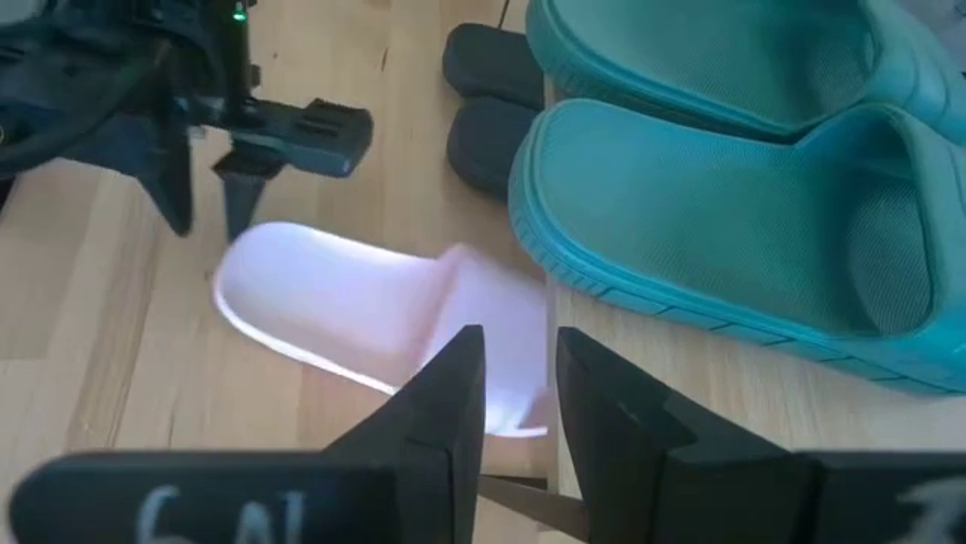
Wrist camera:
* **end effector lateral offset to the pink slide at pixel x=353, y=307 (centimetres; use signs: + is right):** -9.7
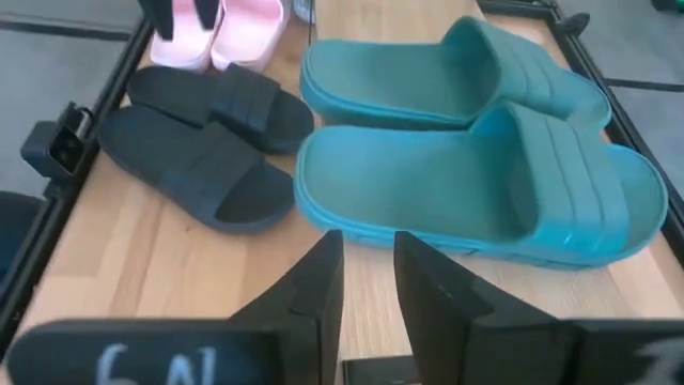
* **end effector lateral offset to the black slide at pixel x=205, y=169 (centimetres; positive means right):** -14.8
